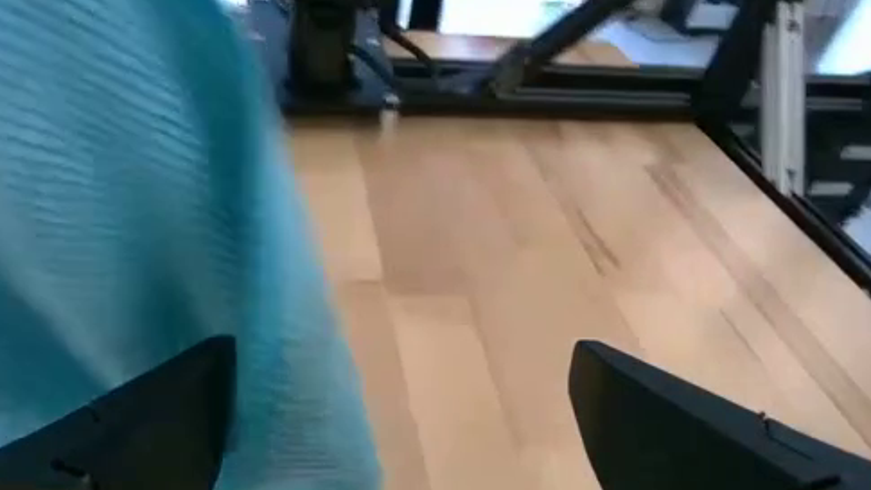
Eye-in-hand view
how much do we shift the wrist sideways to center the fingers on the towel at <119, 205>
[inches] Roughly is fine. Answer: 2 inches to the left
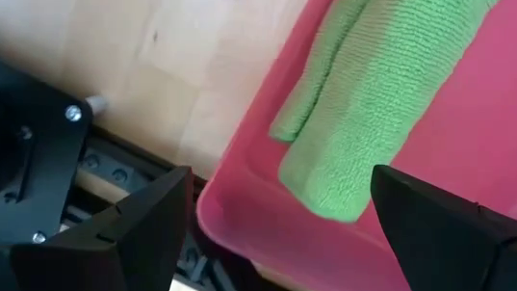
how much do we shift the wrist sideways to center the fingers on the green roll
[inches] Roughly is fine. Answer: 2 inches to the right
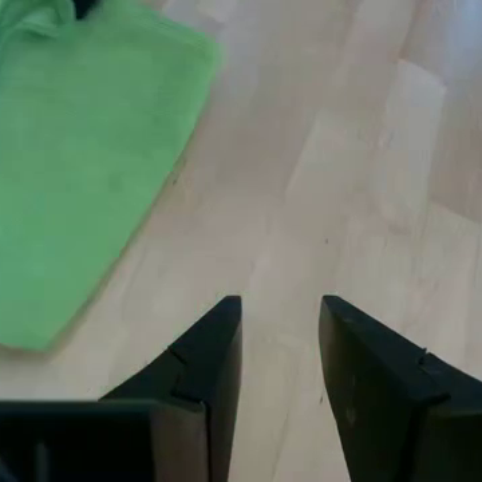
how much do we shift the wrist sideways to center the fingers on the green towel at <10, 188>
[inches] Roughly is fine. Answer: 5 inches to the left
